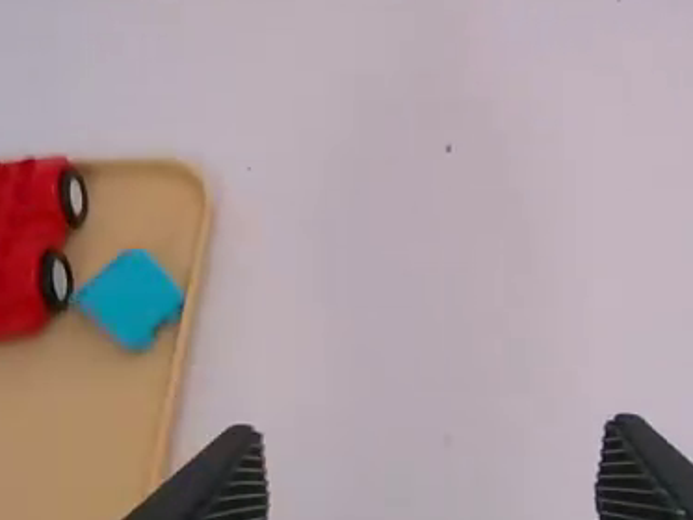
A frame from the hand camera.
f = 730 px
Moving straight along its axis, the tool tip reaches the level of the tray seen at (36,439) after 14.4 centimetres.
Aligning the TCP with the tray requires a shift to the left.
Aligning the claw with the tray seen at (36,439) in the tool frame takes 15.7 centimetres left and 14.0 centimetres down.
